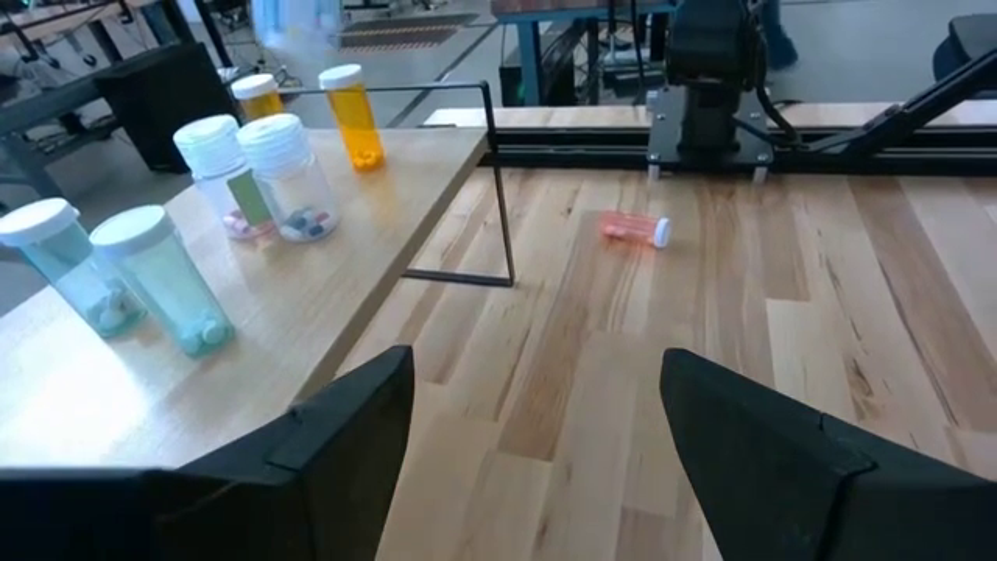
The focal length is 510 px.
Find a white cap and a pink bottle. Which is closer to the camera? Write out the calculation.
White cap: pixel (140, 226), depth: about 18.8 cm
Pink bottle: pixel (639, 228), depth: about 47.2 cm
Compare the depths: 18.8 < 47.2
Answer: white cap
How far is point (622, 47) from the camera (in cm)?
282.4
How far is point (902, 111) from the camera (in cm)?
46.2
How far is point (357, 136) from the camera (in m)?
0.325
